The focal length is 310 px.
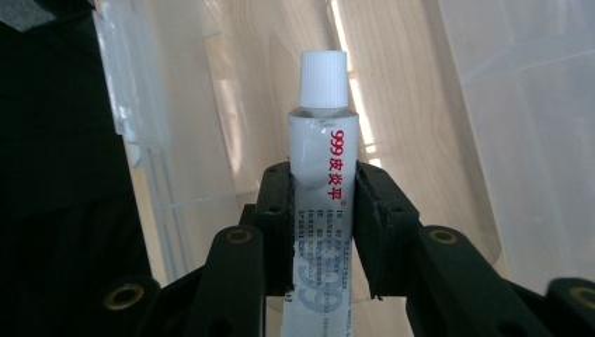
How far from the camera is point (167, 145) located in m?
0.236

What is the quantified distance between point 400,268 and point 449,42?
0.212m

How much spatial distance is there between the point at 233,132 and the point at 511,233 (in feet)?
0.717

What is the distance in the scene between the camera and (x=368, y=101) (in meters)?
0.231

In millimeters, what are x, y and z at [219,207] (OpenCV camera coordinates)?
(-59, 30, 234)

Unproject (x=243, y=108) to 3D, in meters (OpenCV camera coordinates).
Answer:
(-0.041, -0.046, 0.236)

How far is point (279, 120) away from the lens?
234 mm

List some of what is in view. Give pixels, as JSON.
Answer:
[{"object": "clear box", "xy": [518, 132]}, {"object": "white ointment tube", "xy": [323, 190]}]

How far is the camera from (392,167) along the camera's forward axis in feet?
0.748

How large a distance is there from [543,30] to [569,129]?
77 millimetres

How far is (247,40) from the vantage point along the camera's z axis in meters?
0.239

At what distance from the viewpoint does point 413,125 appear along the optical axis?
0.228 metres

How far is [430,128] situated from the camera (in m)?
0.227

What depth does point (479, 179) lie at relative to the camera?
223 millimetres

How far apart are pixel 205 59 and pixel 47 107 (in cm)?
13.8
